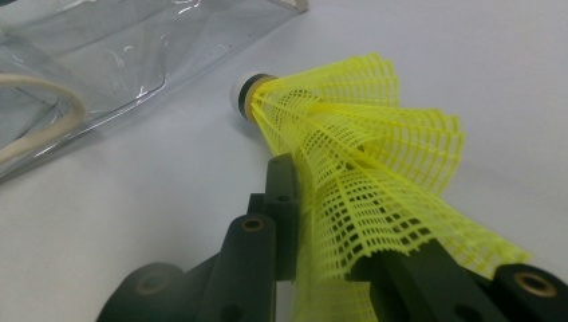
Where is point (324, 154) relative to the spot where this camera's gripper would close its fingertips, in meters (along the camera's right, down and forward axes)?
(0.004, -0.008, -0.019)

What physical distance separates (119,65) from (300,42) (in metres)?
0.135

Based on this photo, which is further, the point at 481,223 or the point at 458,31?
the point at 458,31

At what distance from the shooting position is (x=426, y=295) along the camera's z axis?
5.1 cm

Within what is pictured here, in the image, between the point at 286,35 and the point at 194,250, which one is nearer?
the point at 194,250

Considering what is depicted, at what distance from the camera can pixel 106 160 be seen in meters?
0.159

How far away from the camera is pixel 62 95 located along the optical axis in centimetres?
15.3

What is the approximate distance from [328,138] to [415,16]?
6.82 inches

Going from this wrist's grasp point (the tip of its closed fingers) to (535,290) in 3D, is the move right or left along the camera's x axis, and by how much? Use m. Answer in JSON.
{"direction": "right", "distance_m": 0.037}

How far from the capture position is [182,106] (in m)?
0.179

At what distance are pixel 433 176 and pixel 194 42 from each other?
19.1cm

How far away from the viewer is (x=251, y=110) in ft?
0.478

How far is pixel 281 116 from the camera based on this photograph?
121 mm

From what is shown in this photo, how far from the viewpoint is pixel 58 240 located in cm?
13.1

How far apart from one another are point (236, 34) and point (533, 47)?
0.647 ft

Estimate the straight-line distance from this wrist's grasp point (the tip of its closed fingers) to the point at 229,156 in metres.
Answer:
0.054

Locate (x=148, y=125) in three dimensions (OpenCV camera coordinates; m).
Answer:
(-0.081, -0.021, 0.173)

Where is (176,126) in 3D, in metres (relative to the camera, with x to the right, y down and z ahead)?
(-0.063, -0.020, 0.169)

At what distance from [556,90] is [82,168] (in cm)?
25.9

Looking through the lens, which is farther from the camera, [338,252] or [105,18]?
[105,18]

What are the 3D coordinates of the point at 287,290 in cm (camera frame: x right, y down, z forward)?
(0.1, 4.0, 8.9)

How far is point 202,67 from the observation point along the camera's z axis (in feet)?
0.660

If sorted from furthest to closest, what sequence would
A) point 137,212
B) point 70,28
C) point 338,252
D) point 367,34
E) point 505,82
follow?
point 70,28, point 367,34, point 505,82, point 137,212, point 338,252

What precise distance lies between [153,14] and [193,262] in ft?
0.782

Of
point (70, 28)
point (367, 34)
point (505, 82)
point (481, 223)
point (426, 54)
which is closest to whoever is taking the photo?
point (481, 223)

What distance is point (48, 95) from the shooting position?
19.2 centimetres

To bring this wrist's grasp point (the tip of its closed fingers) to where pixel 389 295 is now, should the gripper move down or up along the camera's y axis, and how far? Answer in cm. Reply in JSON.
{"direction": "down", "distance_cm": 2.3}
